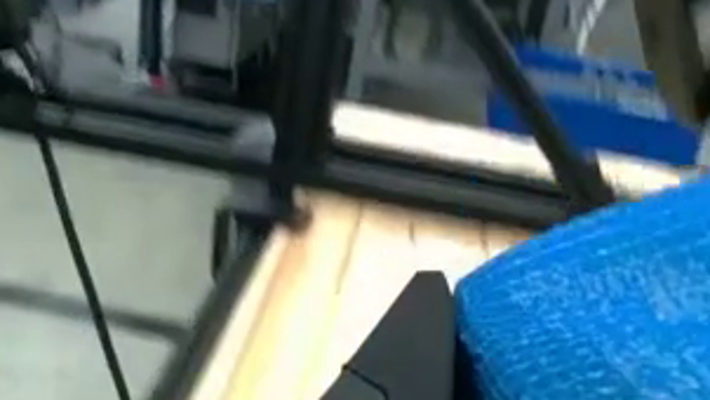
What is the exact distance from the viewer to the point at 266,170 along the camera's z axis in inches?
21.27

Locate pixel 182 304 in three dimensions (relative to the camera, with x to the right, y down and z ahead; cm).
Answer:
(-39.0, 23.7, 175.6)

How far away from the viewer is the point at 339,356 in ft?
1.30

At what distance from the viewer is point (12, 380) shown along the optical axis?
146.3 cm

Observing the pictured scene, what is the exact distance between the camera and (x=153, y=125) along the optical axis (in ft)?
1.88

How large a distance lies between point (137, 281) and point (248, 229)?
1.39 m

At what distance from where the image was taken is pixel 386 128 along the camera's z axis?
671 mm

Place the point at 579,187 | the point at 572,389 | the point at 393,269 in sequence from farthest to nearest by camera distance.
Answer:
the point at 579,187 > the point at 393,269 > the point at 572,389

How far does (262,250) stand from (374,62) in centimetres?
219.6

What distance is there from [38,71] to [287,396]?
357mm

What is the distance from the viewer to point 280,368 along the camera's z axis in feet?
1.25

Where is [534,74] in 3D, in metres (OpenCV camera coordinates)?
(0.498, -0.347, 2.075)

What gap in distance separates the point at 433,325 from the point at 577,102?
1809 mm

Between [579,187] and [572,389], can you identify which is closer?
[572,389]

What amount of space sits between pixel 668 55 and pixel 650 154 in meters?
1.72

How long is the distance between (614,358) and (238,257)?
15.89 inches

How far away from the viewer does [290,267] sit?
0.46 metres

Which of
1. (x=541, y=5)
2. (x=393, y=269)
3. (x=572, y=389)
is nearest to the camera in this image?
(x=572, y=389)

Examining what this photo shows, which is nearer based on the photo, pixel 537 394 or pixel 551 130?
pixel 537 394

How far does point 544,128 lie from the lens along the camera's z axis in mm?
504

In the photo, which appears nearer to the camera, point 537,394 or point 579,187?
point 537,394

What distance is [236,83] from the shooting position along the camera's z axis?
96.63 inches

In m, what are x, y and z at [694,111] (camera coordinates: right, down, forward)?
(0.076, -0.020, 0.166)
